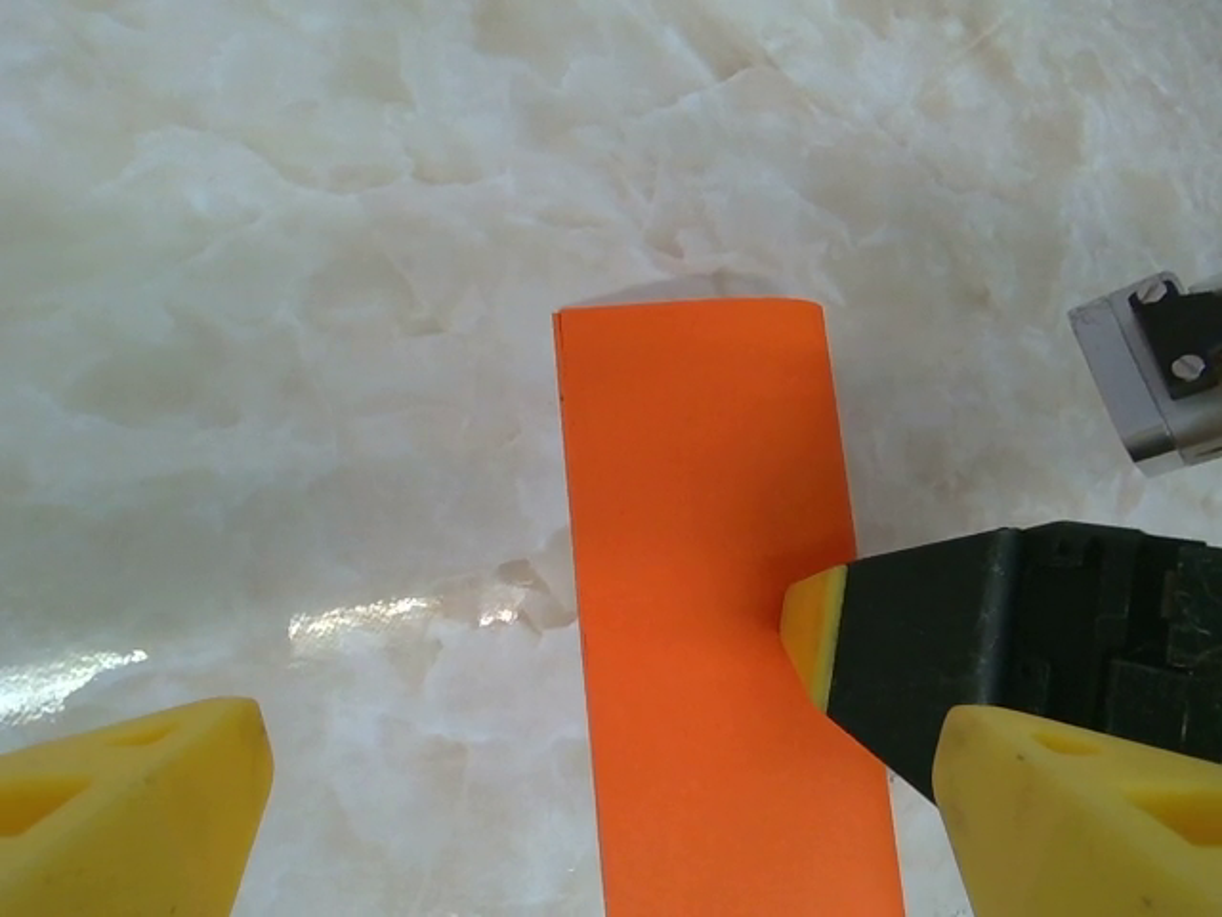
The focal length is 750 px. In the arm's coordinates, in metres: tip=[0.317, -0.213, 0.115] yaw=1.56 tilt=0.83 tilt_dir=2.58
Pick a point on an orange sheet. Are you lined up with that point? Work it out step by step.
Orange sheet: at (739, 807)
Spot straight below the gripper: (395, 688)
Offset right in the image ≈ 0.100 m
Offset up in the image ≈ -0.035 m
Image right, in the arm's axes = (cos(yaw), sin(yaw)) = (cos(1.56), sin(1.56)) = (0.011, 1.000)
Image up, in the arm's axes = (-sin(yaw), cos(yaw)) = (-1.000, 0.011)
Move = offset right × image right + offset up × image up = 0.100 × (0.011, 1.000) + (-0.035) × (-1.000, 0.011) = (0.036, 0.100) m
Goal = tip + move = (0.317, -0.213) + (0.036, 0.100) = (0.353, -0.113) m
Length of the move = √(0.036² + 0.100²) = 0.106 m
Lined up (within 0.02 m)? 0.106 ≥ 0.02, so no
